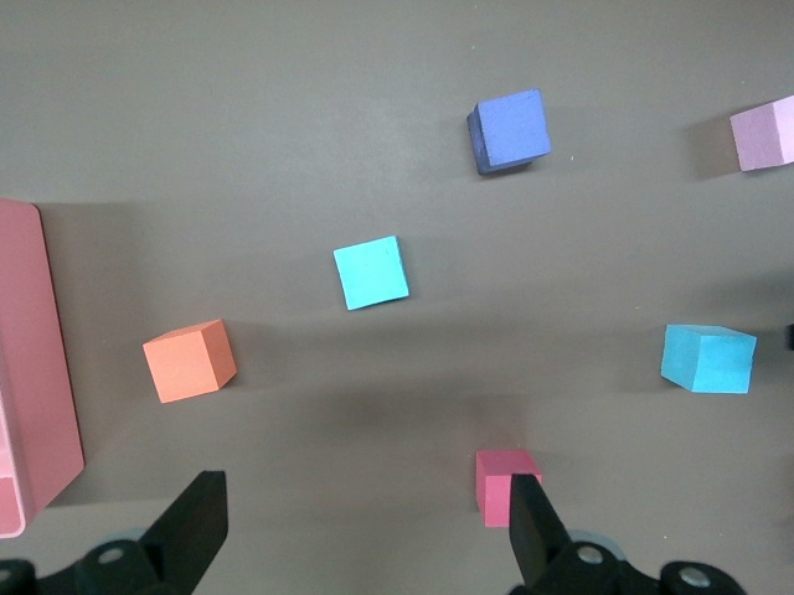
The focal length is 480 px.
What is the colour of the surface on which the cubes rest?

The surface is grey.

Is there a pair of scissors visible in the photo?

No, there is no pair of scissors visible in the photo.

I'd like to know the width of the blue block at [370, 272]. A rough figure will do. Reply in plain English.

About 6 cm, judging by the image.

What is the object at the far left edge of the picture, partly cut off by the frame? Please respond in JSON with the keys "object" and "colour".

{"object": "box-like container", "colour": "pink"}

